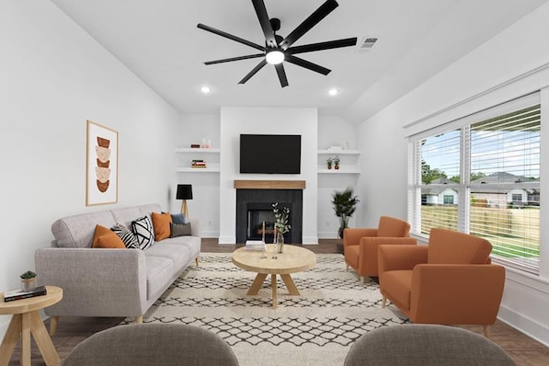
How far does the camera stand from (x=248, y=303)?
308 centimetres

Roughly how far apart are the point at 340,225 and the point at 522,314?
13.9 feet

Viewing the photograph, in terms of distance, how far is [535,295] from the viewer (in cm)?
256

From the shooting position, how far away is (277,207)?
6431mm

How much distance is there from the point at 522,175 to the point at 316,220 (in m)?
4.04

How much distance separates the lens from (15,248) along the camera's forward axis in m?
2.41

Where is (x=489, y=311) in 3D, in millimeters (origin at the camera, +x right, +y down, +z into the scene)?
(1661, 993, 2346)

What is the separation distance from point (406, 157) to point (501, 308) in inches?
100

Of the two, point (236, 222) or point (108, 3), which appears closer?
point (108, 3)

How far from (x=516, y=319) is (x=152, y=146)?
538cm

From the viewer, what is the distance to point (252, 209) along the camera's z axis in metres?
6.43

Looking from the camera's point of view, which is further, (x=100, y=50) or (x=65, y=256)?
(x=100, y=50)

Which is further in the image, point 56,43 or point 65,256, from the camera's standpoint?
point 56,43

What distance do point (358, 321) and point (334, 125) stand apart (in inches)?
205

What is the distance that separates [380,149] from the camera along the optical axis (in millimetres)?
5867

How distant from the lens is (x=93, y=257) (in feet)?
7.68

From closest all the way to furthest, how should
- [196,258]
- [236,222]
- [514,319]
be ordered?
[514,319], [196,258], [236,222]

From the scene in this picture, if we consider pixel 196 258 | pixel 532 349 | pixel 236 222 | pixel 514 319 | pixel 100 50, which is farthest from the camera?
pixel 236 222

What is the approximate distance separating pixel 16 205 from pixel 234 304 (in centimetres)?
211

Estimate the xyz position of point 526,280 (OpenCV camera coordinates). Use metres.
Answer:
(2.19, 0.85, 2.65)

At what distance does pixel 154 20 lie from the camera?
3085 millimetres

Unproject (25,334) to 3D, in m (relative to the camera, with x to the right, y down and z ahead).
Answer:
(-1.56, 0.95, 1.83)

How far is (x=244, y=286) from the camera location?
362 centimetres
